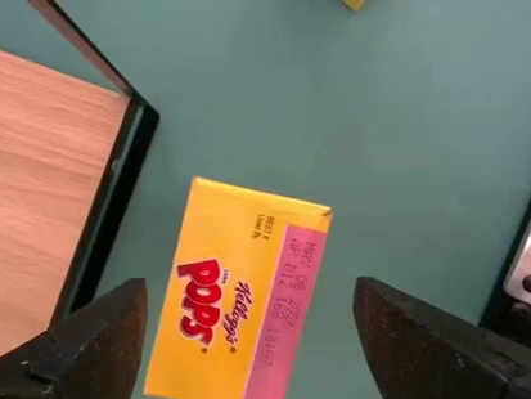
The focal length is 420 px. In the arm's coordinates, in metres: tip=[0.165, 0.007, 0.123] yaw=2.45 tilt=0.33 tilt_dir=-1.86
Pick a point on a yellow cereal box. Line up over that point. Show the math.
Yellow cereal box: pixel (241, 300)
Where the gripper would land: (262, 293)
Offset right in the image ≈ -0.007 m
Offset up in the image ≈ -0.002 m
Image right, in the arm's axes = (cos(yaw), sin(yaw)) = (cos(2.45), sin(2.45)) = (-0.770, 0.638)
Image up, in the arm's axes = (-sin(yaw), cos(yaw)) = (-0.638, -0.770)
Move = offset right × image right + offset up × image up = -0.007 × (-0.770, 0.638) + (-0.002) × (-0.638, -0.770) = (0.007, -0.003) m
Target = tip + move = (0.165, 0.007) + (0.007, -0.003) = (0.172, 0.004) m
Distance to move = √(0.007² + (-0.003)²) = 0.008 m
Already lined up (within 0.02 m)? 0.008 < 0.02, so yes
